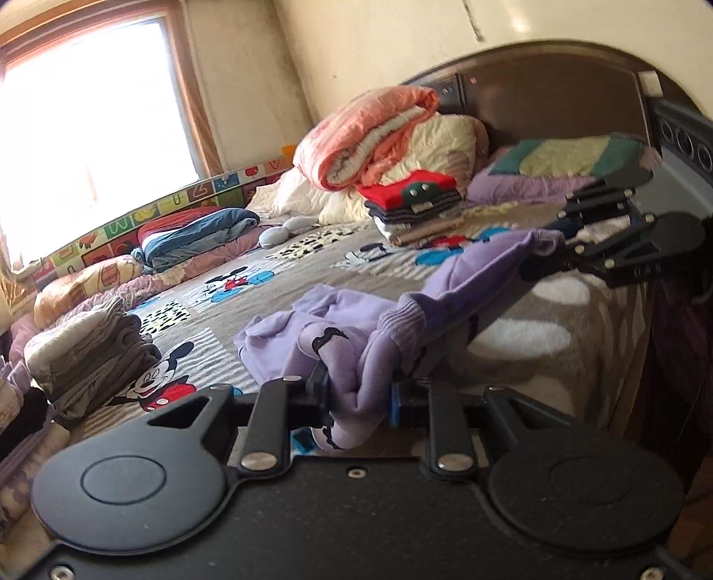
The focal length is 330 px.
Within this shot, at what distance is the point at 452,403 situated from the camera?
85mm

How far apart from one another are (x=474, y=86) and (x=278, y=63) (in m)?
1.433

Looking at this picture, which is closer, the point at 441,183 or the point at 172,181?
the point at 441,183

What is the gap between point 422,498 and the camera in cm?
4.9

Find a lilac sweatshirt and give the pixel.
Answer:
(338,321)

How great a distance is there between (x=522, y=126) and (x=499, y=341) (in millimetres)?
1020

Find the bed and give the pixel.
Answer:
(512,339)

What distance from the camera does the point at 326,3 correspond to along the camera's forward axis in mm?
1434

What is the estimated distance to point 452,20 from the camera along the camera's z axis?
3.457 ft

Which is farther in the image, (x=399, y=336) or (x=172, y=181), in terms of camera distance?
(x=172, y=181)

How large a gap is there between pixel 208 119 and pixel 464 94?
142.0 cm

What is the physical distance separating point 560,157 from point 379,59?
1.157 m

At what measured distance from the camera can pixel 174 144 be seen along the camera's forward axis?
1.630 m

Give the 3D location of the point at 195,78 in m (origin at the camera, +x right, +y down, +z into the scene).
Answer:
(-0.974, -1.249, 1.528)

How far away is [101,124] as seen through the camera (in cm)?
129.8

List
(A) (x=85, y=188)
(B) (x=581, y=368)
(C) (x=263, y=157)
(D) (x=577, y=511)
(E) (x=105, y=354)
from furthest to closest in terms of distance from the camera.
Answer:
(C) (x=263, y=157)
(A) (x=85, y=188)
(E) (x=105, y=354)
(B) (x=581, y=368)
(D) (x=577, y=511)

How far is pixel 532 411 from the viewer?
78mm

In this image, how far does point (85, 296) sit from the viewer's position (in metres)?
1.038

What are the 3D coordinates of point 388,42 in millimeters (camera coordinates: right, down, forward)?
(152, -1233, 1345)
